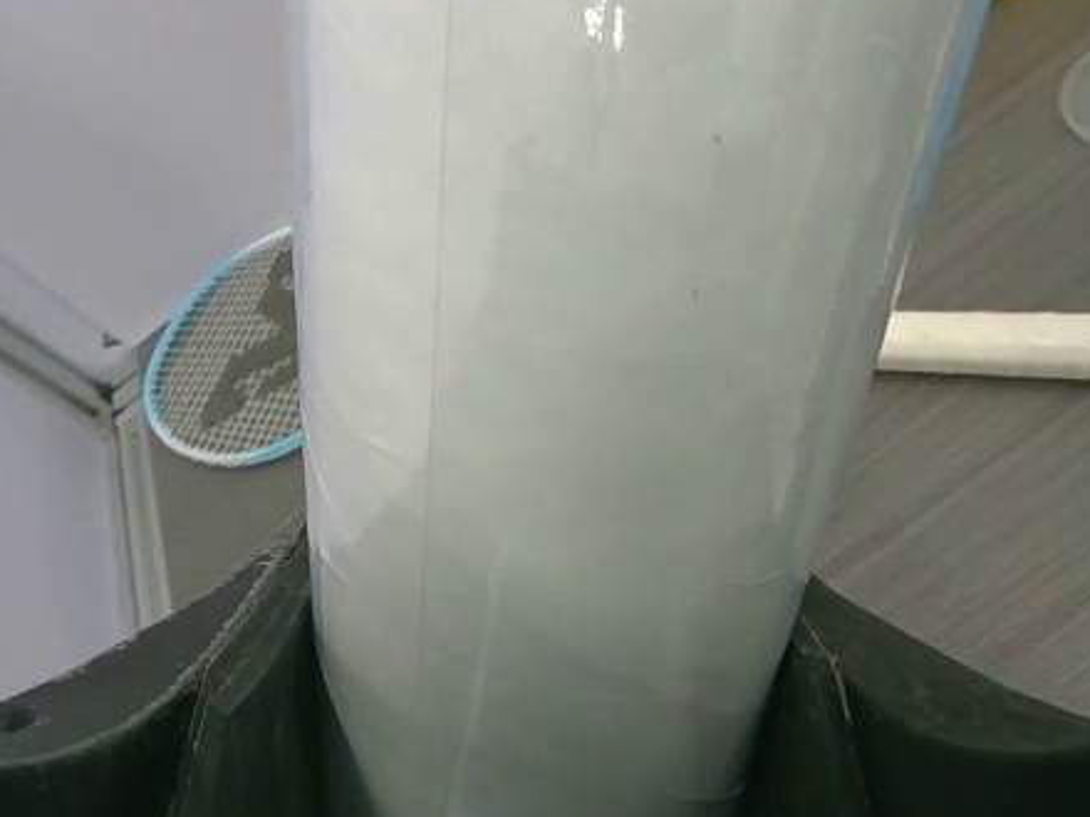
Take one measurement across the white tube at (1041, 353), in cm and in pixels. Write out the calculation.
Real span ≈ 2.4 cm
Endpoints: (1041, 315), (1041, 377)
Span in the image = 377 - 315 = 62 px
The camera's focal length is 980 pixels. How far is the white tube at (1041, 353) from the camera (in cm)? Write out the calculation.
Distance = focal length × real span / span in the image = 980 × 2.4 / 62 = 37.9 cm
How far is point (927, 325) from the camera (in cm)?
40.3
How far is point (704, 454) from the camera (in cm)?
7.4
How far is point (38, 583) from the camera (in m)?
0.610
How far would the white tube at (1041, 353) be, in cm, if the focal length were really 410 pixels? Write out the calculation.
Distance = focal length × real span / span in the image = 410 × 2.4 / 62 = 15.9 cm
